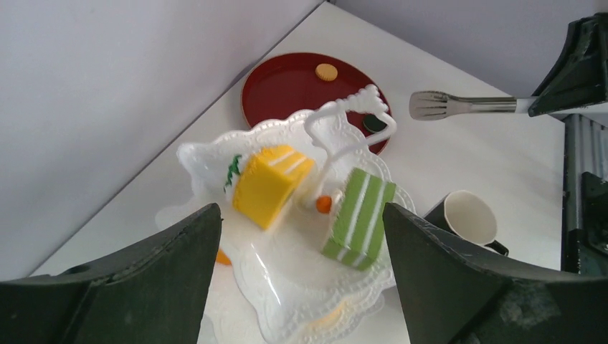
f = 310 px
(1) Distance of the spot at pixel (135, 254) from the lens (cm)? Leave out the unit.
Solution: 8.7
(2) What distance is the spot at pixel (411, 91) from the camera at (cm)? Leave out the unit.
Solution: 71.8
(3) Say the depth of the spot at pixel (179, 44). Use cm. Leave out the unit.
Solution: 41.7
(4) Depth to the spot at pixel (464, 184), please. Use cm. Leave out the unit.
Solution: 60.5
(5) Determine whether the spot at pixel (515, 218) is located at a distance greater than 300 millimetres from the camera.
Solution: yes
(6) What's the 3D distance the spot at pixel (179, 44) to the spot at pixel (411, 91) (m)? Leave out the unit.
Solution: 0.516
